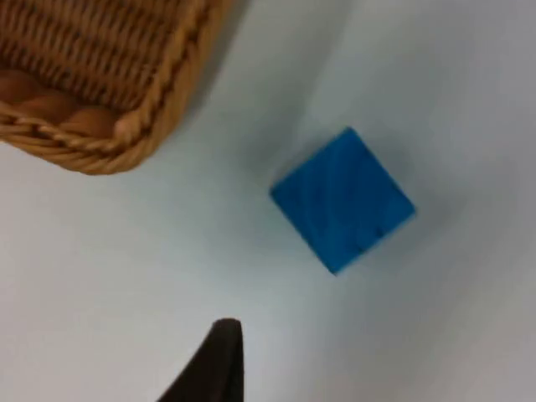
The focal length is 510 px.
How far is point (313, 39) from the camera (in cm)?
28.4
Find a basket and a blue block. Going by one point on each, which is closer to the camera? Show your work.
Basket: pixel (101, 100), depth ≈ 27.2 cm
Blue block: pixel (342, 200), depth ≈ 23.4 cm
Comparison: 23.4 < 27.2
Closer to the camera: blue block
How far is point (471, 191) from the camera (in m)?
0.281
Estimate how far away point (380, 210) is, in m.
0.234
